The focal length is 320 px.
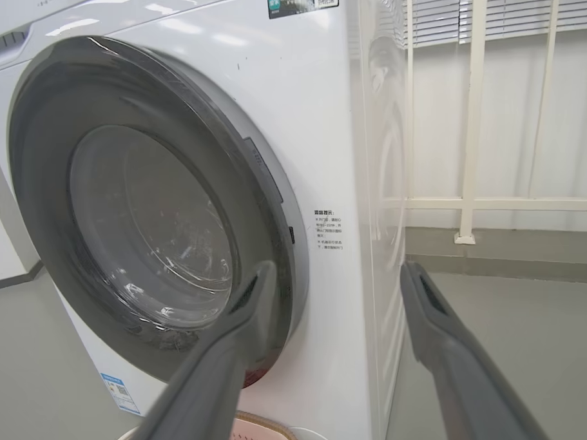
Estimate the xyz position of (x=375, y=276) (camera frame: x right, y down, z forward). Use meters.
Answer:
(0.115, 0.079, 0.431)

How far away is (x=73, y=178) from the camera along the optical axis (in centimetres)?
52.5

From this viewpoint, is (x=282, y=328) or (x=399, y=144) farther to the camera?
(x=399, y=144)

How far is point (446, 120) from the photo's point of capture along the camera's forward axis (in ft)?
4.013

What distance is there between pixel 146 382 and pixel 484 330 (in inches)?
34.28

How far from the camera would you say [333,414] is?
461 mm

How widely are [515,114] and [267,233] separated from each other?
3.994 feet

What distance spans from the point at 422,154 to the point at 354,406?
3.661 feet

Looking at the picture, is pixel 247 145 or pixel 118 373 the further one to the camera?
pixel 118 373

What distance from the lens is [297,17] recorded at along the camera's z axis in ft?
0.992

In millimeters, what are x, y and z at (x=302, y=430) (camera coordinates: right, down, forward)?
(13, 353, 502)

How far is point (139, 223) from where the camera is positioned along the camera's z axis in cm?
56.9

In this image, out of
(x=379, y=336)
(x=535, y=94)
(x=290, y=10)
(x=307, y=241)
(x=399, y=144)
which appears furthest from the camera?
(x=535, y=94)

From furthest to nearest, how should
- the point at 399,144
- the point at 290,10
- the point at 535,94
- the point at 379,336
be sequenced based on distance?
the point at 535,94 → the point at 399,144 → the point at 379,336 → the point at 290,10

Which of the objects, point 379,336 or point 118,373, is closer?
point 379,336

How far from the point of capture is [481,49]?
3.211 ft

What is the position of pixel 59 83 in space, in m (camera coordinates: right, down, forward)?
(-0.276, -0.161, 0.408)

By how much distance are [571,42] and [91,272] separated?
1484 millimetres

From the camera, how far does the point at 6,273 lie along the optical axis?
1.730 meters

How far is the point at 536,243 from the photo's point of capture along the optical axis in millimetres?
1114

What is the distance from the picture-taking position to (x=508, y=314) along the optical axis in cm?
88.9

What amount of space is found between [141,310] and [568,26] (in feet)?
4.536

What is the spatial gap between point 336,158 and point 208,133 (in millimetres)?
131
